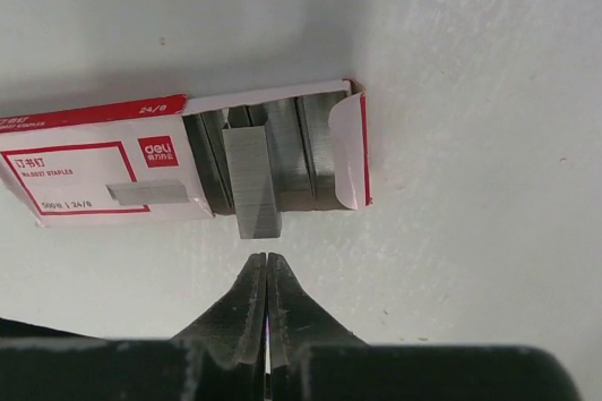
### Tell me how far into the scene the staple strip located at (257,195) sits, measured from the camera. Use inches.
Depth: 5.5 inches.

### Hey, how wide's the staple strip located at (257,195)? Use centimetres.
That'd be about 1.3 centimetres.

